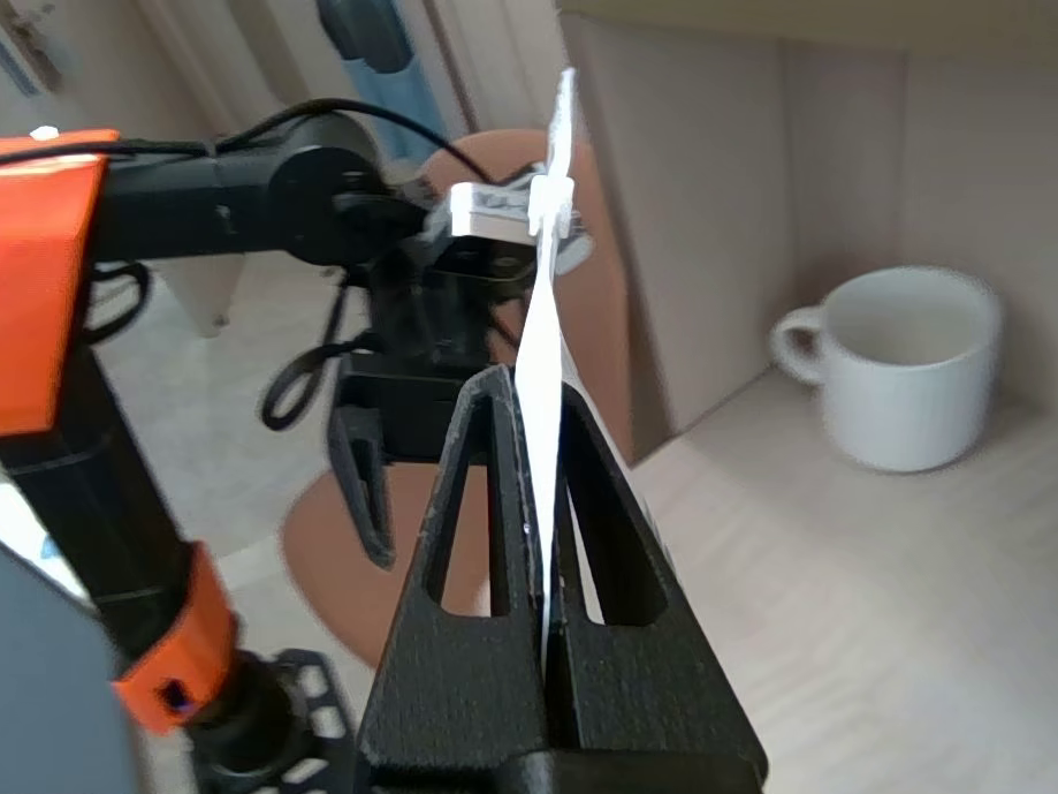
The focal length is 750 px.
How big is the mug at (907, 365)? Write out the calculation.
Real size ≈ 12.4 cm
Edges: (858, 277), (959, 458)
Size in the image = √((959 - 858)² + (458 - 277)²) = 207 px
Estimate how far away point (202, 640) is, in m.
0.53
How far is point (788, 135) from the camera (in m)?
0.44
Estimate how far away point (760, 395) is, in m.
0.54
